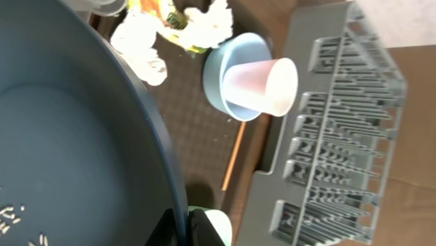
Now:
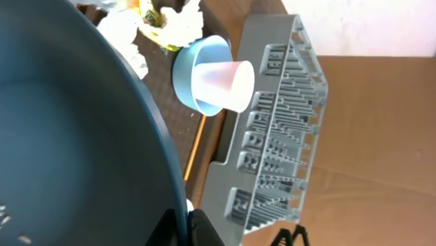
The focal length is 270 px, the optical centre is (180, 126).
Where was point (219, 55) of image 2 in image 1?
[255, 54]
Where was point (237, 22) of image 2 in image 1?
[282, 17]
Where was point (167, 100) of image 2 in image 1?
[199, 106]
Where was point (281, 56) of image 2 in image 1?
[335, 50]
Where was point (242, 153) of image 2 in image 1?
[289, 161]
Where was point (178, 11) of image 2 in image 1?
[205, 10]
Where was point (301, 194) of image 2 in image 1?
[373, 210]
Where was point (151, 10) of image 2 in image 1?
[173, 12]
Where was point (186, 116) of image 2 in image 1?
[221, 122]
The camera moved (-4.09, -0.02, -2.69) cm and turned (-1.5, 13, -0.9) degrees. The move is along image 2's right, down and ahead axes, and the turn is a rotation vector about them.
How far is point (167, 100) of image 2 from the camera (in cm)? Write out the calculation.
In image 1: (199, 106)
Lens distortion: small
With the camera's turn undone = (199, 106) rotated by (1.5, -13, 0.9) degrees = (138, 98)
Shift in x = 138 - 167 = -29 px
Pixels from centre = 138 - 180 = -42 px
Depth = (focal length × move right - pixels from centre × move ahead) / shift = (270 × (-4.09) - (-42) × (-2.69)) / (-29) = (-1104.3 - 112.98) / (-29) = -1217.28 / (-29) = 42.0 cm
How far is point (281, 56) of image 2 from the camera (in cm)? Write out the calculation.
In image 1: (335, 50)
Lens distortion: small
With the camera's turn undone = (335, 50) rotated by (1.5, -13, 0.9) degrees = (264, 52)
Shift in x = 264 - 281 = -17 px
Pixels from centre = 264 - 180 = 84 px
Depth = (focal length × move right - pixels from centre × move ahead) / shift = (270 × (-4.09) - 84 × (-2.69)) / (-17) = (-1104.3 - (-225.96)) / (-17) = -878.34 / (-17) = 51.7 cm
